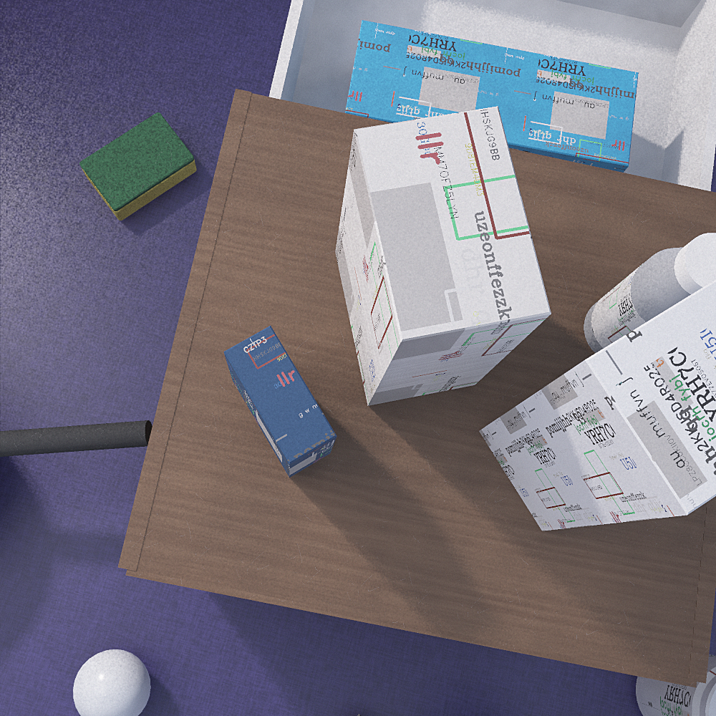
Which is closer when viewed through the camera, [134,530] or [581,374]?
[581,374]

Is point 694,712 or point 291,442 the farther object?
point 694,712

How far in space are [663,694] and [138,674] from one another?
1.521ft

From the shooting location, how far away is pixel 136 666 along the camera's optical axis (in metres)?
0.816

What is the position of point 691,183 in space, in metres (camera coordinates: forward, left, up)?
(0.667, -0.240, 0.126)

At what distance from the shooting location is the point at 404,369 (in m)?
0.466

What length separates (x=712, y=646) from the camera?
0.904 meters

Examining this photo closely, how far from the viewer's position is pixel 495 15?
757 millimetres

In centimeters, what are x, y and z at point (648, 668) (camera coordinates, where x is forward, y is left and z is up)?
(54.6, -17.1, -18.3)

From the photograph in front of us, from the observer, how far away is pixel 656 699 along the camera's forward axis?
833 millimetres

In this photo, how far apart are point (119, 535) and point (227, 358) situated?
0.464 m

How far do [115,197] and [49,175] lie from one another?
89 millimetres

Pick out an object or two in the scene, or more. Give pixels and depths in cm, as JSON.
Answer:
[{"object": "sponge", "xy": [139, 166], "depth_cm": 93.0}]

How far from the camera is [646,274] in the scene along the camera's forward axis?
1.608 feet

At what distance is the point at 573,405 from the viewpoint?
0.401 meters

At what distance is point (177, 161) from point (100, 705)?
517mm

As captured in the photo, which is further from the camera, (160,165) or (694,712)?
(160,165)

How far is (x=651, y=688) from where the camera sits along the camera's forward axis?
0.849 meters
